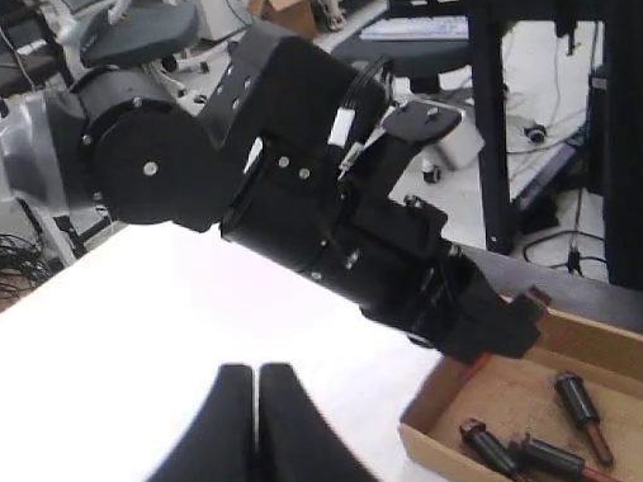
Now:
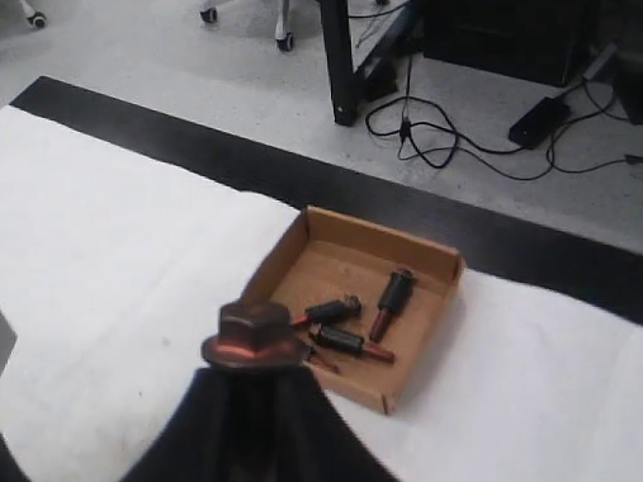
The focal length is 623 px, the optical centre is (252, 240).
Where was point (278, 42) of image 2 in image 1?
[424, 174]
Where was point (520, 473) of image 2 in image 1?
out of view
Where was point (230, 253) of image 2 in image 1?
[398, 347]
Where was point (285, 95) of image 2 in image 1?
hidden
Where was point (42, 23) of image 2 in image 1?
hidden
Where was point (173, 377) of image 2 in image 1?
out of view
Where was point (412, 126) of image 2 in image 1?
[582, 259]
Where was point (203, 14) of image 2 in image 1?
hidden
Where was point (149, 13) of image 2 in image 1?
hidden
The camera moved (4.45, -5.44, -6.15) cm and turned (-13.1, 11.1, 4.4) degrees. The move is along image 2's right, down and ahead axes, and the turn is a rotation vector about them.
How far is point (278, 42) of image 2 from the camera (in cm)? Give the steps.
Same point in image 1: (424, 174)
Lens distortion: small
With the camera's turn undone = (424, 174) rotated by (13.1, -11.1, -4.4) degrees = (293, 19)
Shift in y = 19 − 42 = -23 px
Pixels from centre = 19 − 240 = -221 px
Depth = (focal length × move down − pixels from centre × move ahead) ÷ shift = (623 × (-5.44) − (-221) × (-6.15)) ÷ (-23) = (-3389.12 − 1359.15) ÷ (-23) = -4748.27 ÷ (-23) = 206.4 cm
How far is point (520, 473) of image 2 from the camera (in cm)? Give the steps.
Same point in image 1: out of view, so can't triangulate
Depth ≈ 45.8 cm
